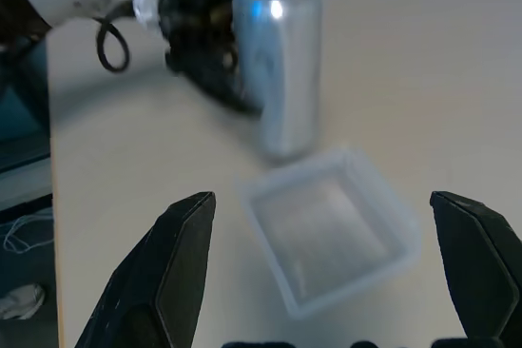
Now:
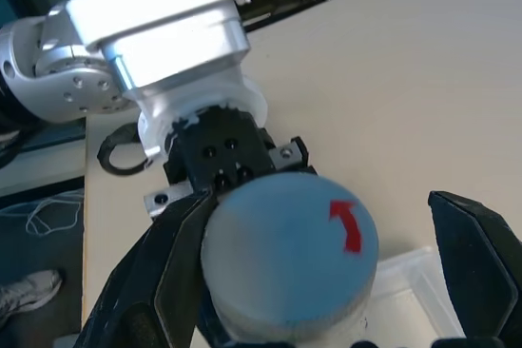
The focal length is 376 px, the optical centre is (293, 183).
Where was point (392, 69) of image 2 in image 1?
[334, 37]
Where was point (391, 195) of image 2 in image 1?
[335, 128]
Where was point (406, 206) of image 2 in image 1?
[348, 135]
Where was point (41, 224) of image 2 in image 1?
[19, 242]
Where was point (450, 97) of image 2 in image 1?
[385, 53]
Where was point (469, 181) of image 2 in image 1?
[402, 111]
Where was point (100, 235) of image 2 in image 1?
[77, 181]
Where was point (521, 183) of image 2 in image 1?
[447, 109]
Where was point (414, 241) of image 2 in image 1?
[355, 159]
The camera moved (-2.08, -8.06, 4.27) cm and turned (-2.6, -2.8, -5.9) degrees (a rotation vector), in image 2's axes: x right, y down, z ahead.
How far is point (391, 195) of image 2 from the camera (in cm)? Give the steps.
Same point in image 1: (335, 128)
Lens distortion: small
Without the rotation = (335, 128) rotated by (2.6, 2.8, 5.9) degrees = (360, 116)
Shift in y = 116 - 195 = -79 px
Pixels from centre = 116 - 183 = -67 px
Depth = (focal length * move down - pixels from centre * move ahead) / shift = (376 * (-8.06) - (-67) * 4.27) / (-79) = (-3030.56 - (-286.09)) / (-79) = -2744.47 / (-79) = 34.7 cm
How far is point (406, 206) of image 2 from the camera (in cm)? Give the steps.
Same point in image 1: (348, 135)
Lens distortion: small
Without the rotation = (348, 135) rotated by (2.6, 2.8, 5.9) degrees = (373, 124)
Shift in y = 124 - 206 = -82 px
Pixels from centre = 124 - 183 = -59 px
Depth = (focal length * move down - pixels from centre * move ahead) / shift = (376 * (-8.06) - (-59) * 4.27) / (-82) = (-3030.56 - (-251.93)) / (-82) = -2778.63 / (-82) = 33.9 cm
